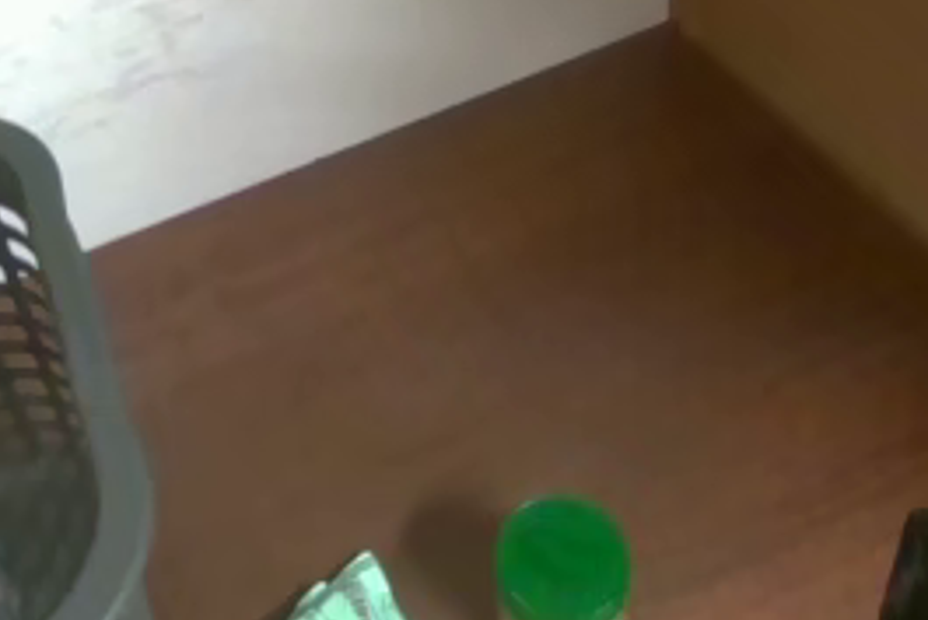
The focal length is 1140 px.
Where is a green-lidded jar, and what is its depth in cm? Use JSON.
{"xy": [562, 555], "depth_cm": 55.8}
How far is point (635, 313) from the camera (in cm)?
75.2
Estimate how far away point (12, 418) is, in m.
0.682
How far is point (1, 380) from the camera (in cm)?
65.6
